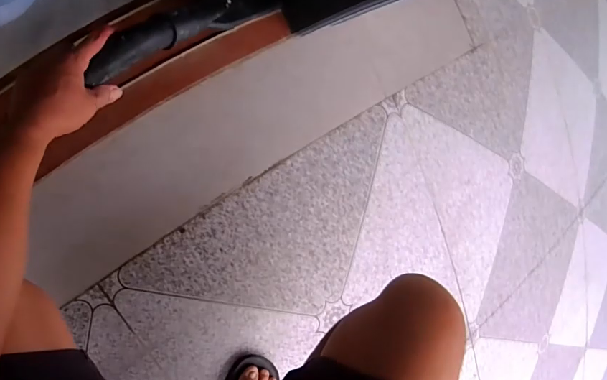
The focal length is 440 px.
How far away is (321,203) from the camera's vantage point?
752 millimetres

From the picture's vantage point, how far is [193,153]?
2.101ft

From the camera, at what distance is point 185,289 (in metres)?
0.650

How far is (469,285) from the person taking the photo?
3.158 ft

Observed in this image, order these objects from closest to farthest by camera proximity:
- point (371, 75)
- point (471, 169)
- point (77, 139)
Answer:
point (77, 139), point (371, 75), point (471, 169)

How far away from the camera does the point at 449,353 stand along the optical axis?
0.431 m

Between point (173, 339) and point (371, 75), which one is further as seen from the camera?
point (371, 75)

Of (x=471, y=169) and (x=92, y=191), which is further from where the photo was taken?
(x=471, y=169)

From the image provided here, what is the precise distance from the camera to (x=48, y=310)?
34.7 centimetres

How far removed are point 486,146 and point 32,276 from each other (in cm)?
91.9

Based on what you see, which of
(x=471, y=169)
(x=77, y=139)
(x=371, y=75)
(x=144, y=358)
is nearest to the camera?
(x=77, y=139)

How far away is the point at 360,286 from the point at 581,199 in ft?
2.855

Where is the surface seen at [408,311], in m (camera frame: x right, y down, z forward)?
(0.113, 0.122, 0.442)

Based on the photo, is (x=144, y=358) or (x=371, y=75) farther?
(x=371, y=75)

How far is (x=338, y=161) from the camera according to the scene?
2.501 feet

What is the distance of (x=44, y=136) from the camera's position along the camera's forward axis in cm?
36.6

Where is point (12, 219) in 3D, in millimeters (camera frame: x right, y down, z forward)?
(-228, 15, 295)

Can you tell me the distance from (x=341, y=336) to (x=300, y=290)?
27.9cm

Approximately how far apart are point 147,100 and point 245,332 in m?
0.402

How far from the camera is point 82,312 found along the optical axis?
574mm

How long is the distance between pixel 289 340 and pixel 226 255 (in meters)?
0.201

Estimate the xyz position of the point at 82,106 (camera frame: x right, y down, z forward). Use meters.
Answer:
(-0.221, -0.095, 0.410)

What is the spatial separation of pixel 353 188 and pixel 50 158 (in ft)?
1.625
